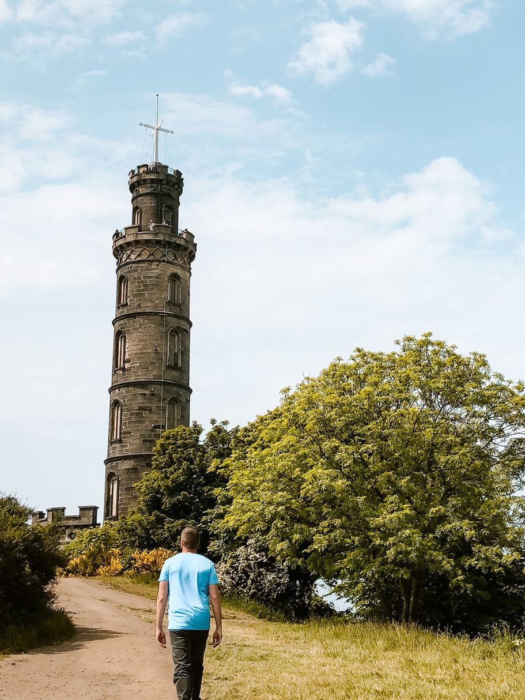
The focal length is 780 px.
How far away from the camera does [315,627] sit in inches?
763

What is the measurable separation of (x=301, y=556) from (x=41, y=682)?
14297mm

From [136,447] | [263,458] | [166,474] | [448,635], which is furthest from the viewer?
[136,447]

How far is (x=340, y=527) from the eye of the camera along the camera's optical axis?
20997 millimetres

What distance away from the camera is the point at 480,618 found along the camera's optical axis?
78.4 ft

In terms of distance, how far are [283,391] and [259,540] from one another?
19.8 feet

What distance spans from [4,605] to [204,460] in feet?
78.3

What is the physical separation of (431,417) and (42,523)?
10.4 metres

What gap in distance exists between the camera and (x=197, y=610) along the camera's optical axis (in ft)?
28.4

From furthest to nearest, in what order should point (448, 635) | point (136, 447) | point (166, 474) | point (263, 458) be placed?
point (136, 447) > point (166, 474) > point (263, 458) > point (448, 635)

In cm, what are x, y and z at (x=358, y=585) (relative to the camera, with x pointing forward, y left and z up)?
(2302, -285, -696)

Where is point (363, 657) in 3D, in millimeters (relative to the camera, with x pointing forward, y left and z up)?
(13466, -1754, -5287)

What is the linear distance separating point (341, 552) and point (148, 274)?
1272 inches

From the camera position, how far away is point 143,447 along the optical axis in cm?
4789

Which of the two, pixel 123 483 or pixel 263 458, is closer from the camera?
pixel 263 458

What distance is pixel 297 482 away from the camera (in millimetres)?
22865

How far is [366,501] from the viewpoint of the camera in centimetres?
2053

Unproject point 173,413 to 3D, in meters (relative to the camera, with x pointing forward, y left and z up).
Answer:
(49.59, 5.50, -3.95)

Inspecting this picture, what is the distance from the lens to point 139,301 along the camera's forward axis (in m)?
51.0

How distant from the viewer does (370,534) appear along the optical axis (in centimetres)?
2001

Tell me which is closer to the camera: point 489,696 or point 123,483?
point 489,696

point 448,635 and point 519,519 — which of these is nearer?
point 448,635

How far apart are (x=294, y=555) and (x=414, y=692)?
45.2 ft
